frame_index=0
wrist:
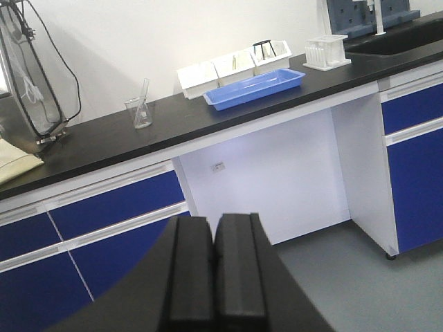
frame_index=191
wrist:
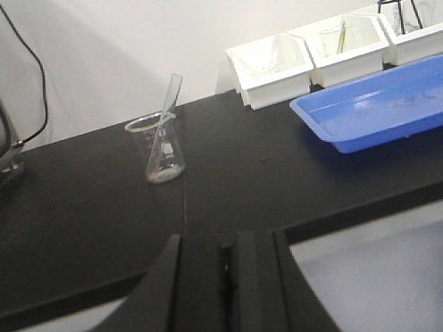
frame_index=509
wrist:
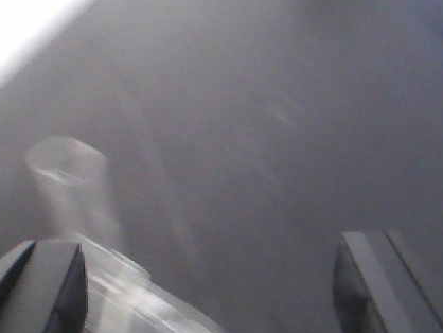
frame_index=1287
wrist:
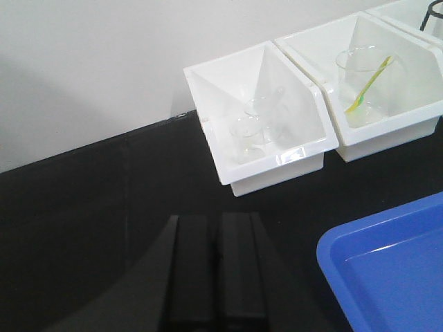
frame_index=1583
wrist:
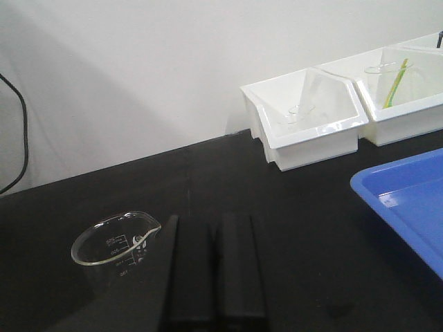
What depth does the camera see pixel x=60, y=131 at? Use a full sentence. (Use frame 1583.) The z-distance from the camera to pixel x=60, y=131 is 2.6 feet.
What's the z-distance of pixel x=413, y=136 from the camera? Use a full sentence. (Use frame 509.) Pixel x=413, y=136 lies at roughly 1.0 feet from the camera.
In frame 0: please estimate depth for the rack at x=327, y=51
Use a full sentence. The depth of the rack at x=327, y=51 is 4.0 feet.
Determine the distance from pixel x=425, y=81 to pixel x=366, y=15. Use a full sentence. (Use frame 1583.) Measured in 3D, the distance from pixel x=425, y=81 to pixel x=366, y=15 is 0.8 feet.
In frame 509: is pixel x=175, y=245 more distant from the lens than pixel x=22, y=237 No
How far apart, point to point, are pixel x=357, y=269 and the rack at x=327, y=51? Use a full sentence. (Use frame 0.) Pixel x=357, y=269 and the rack at x=327, y=51 are 2.8 feet apart.
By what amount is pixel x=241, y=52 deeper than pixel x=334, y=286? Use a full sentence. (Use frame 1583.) Behind pixel x=334, y=286, at a greater camera distance, sits pixel x=241, y=52, by 1.4 feet.
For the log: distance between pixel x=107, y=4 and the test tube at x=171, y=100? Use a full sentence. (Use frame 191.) Between pixel x=107, y=4 and the test tube at x=171, y=100, the distance is 1.7 feet.
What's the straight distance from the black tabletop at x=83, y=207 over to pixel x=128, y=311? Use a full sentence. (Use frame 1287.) The black tabletop at x=83, y=207 and pixel x=128, y=311 are 1.7 feet apart.
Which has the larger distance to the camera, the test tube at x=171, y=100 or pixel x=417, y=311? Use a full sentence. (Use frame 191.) Of the test tube at x=171, y=100 and pixel x=417, y=311, the one with the larger depth is pixel x=417, y=311.
